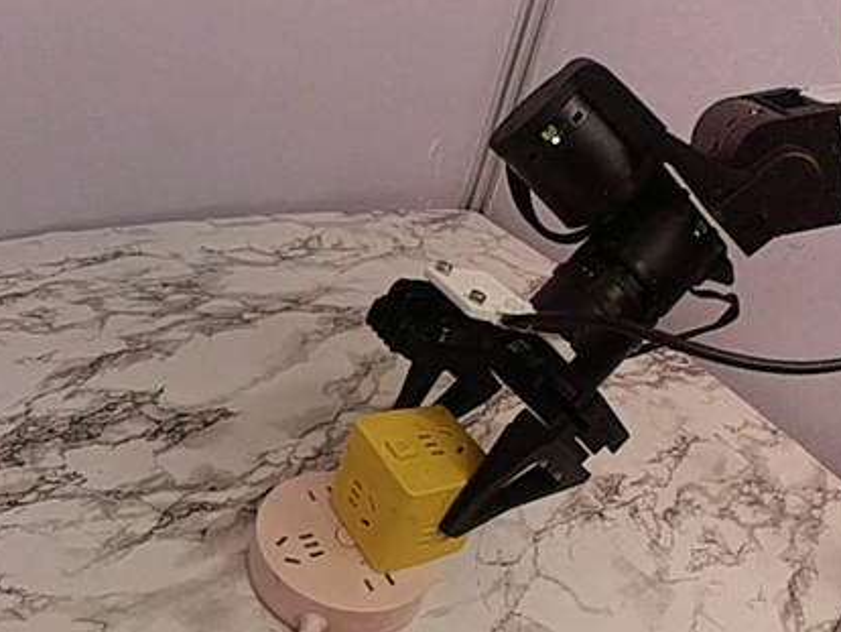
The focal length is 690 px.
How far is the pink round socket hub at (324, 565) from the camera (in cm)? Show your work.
Physical size ~ 9.6 cm
Edge pixels: (262, 503), (390, 631)
Apparent size = sqrt((390 - 262)**2 + (631 - 503)**2) = 181 px
Depth = focal length * physical size / apparent size = 690 * 9.6 / 181 = 36.6 cm
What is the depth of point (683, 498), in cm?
50.6
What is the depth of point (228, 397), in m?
0.483
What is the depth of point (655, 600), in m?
0.408
